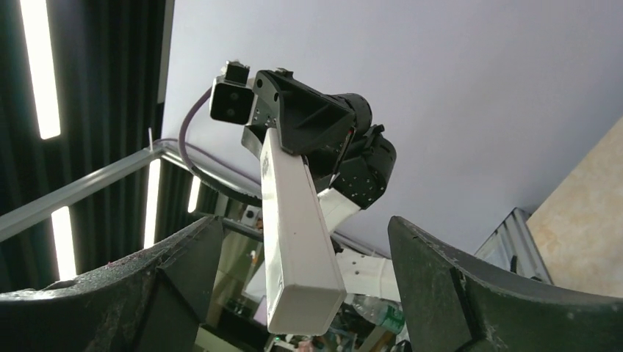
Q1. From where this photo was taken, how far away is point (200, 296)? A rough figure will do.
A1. 12 centimetres.

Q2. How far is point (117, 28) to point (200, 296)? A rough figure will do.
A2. 263 centimetres.

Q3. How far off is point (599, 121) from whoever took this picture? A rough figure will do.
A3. 58 centimetres.

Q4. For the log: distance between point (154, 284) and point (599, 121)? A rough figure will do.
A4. 77 centimetres.

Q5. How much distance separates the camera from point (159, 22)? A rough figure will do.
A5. 245 centimetres.

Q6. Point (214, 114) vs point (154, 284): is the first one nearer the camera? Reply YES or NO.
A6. NO.

